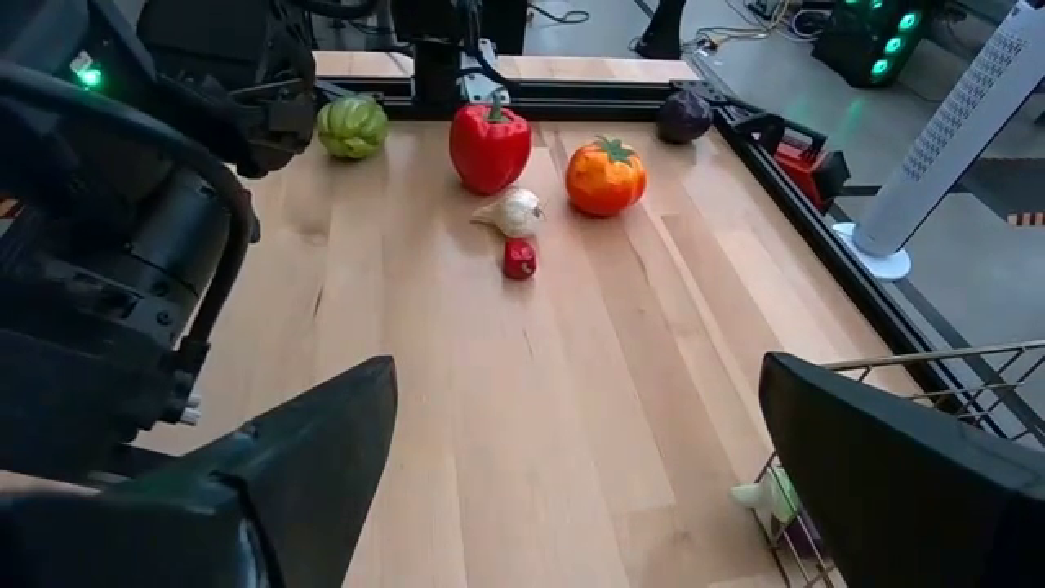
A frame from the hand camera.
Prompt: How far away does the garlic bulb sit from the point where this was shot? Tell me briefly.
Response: 48.9 cm or so.

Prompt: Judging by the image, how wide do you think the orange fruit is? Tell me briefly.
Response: 7.8 cm, roughly.

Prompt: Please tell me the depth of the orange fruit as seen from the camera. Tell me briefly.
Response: 51.5 cm, roughly.

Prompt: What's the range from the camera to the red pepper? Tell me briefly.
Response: 50.6 cm.

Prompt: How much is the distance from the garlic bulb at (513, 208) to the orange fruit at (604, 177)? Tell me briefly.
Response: Looks like 9.8 cm.

